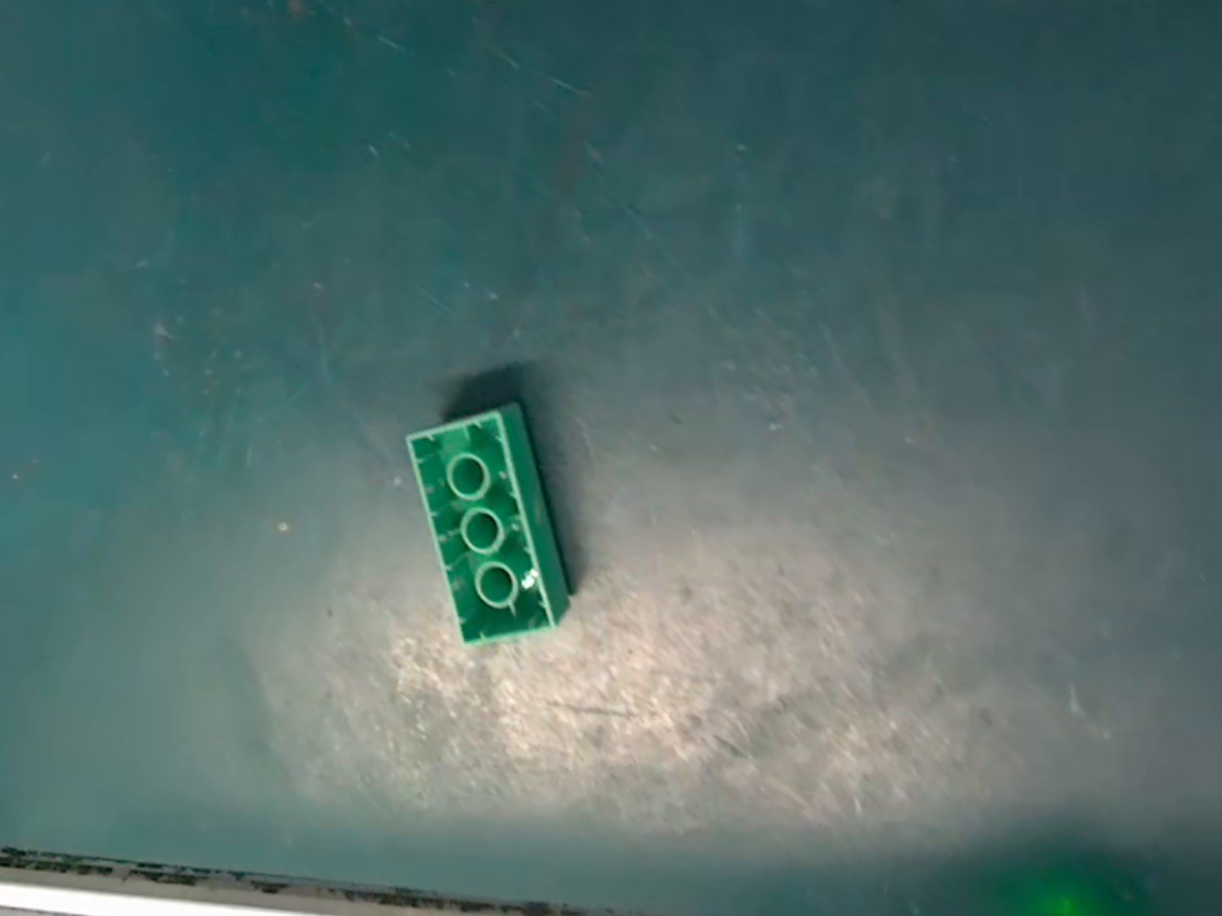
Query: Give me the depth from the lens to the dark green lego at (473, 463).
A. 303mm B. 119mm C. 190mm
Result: A.
